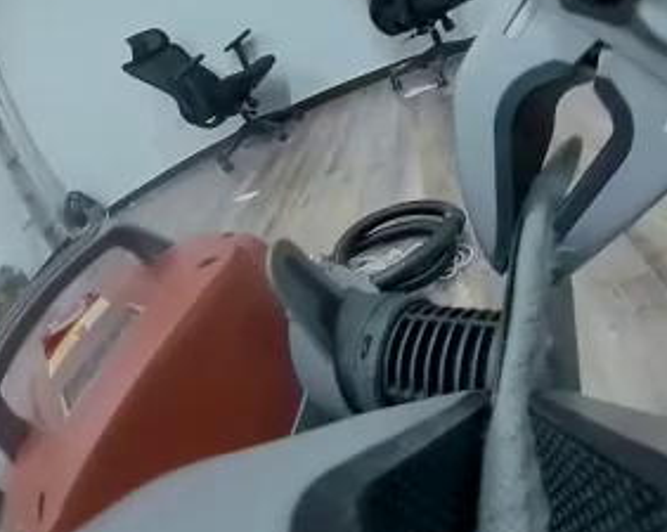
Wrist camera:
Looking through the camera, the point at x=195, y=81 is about 2159mm away.
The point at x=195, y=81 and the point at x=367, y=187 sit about 1642mm from each other.
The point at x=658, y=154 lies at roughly 77mm from the camera.
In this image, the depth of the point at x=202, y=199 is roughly 2151mm.
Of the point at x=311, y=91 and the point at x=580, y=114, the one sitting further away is the point at x=311, y=91.
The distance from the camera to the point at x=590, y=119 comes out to 811mm.
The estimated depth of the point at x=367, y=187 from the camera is 1171mm.
